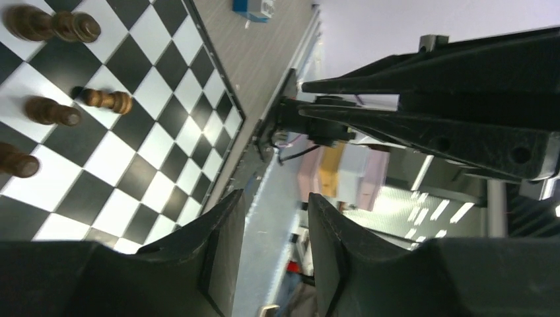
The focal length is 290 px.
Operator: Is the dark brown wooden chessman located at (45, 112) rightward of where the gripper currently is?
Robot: no
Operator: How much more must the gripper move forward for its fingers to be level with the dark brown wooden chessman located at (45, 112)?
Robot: 0.034 m
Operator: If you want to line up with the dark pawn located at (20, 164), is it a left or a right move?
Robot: left
